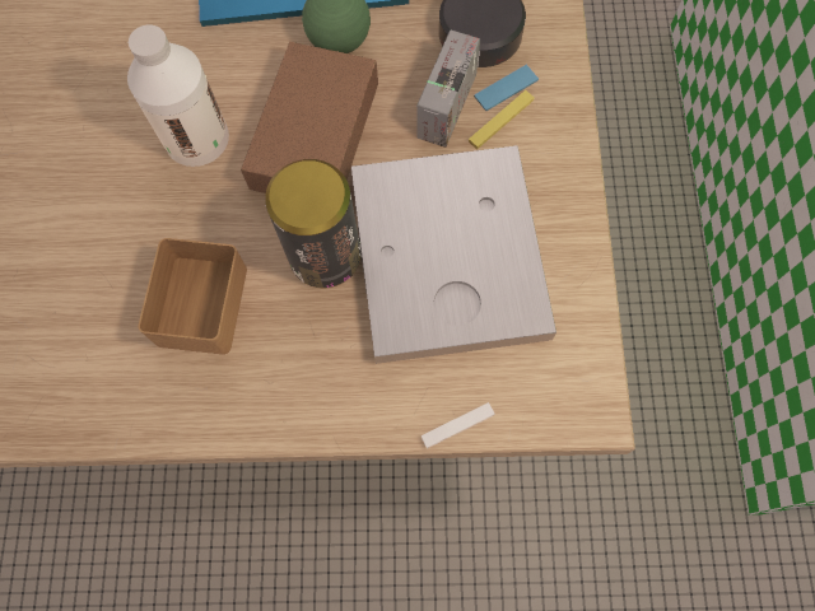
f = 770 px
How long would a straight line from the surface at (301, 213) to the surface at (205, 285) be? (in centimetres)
Around 16.0 cm
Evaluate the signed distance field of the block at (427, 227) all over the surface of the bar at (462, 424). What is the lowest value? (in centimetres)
Around 4.9 cm
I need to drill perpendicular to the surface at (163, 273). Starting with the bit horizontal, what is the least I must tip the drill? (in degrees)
Around 0°
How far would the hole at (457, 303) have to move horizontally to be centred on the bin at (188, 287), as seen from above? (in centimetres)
Around 22.9 cm
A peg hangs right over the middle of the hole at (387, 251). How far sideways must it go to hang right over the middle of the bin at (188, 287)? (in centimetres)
Around 17.3 cm
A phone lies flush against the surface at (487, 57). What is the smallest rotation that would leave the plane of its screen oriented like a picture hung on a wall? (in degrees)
Around 0°
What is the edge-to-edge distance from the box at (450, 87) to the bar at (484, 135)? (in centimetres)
Around 1.8 cm
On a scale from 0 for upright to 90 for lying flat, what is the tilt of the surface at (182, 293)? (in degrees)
Around 90°
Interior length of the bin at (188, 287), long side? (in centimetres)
Around 8.4 cm
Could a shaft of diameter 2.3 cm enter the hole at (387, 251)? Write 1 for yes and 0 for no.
0
